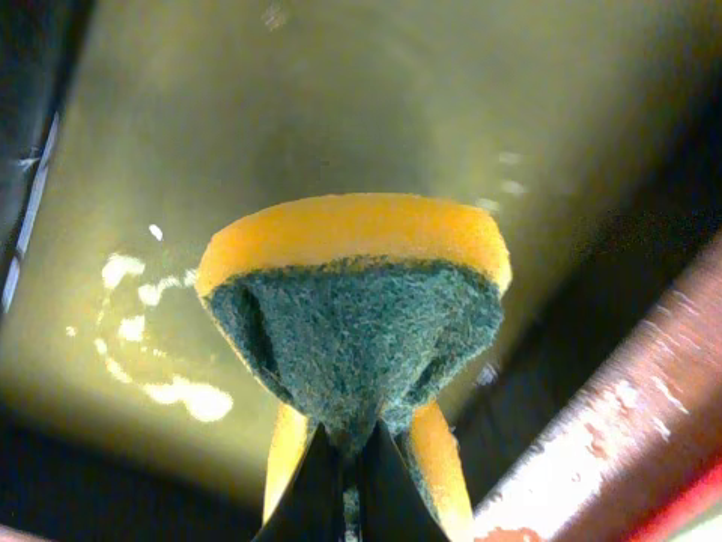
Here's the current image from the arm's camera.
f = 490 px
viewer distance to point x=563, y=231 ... 16.9 cm
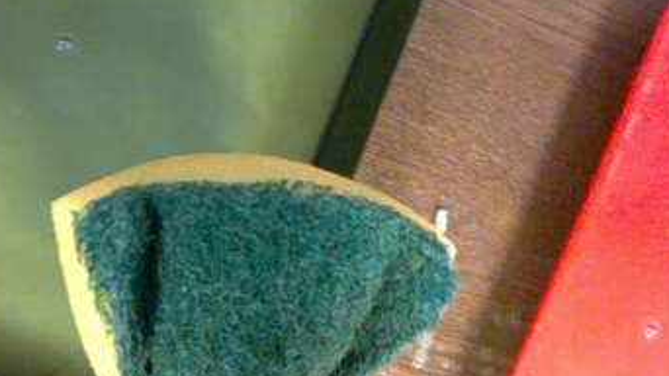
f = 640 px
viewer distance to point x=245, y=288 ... 7.2 cm
